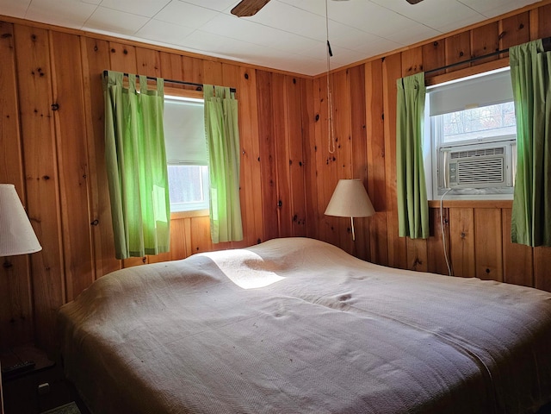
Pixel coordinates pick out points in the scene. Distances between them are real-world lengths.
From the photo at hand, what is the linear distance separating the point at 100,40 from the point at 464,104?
8.56ft

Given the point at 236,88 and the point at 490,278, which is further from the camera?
the point at 236,88

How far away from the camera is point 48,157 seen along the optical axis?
2.36 metres

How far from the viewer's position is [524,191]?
2354 millimetres

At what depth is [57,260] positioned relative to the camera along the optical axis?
2.38 m

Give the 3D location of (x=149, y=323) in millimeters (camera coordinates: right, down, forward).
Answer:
(-617, 570, 1843)

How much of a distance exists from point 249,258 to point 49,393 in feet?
4.82

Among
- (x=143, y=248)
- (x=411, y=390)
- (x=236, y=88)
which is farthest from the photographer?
(x=236, y=88)

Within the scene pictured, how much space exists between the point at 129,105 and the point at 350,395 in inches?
89.1

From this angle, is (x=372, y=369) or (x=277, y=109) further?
(x=277, y=109)

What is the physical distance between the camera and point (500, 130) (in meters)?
2.69

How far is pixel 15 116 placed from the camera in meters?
2.24

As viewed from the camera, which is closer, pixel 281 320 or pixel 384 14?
pixel 281 320

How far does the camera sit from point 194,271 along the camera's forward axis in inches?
97.0

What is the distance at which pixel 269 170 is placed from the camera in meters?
3.49

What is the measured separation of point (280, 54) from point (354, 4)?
96 cm

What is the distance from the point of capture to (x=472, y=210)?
2.72m

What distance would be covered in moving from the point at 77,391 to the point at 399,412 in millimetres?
1526

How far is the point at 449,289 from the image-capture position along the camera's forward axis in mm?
2145

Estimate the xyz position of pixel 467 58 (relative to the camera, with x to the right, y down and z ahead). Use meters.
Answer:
(1.35, -1.04, 2.65)

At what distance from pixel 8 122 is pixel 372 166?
265 centimetres

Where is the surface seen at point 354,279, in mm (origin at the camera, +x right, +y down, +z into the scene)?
(522, 477, 2498)

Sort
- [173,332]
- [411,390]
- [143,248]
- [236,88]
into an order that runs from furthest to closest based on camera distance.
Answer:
[236,88] → [143,248] → [173,332] → [411,390]
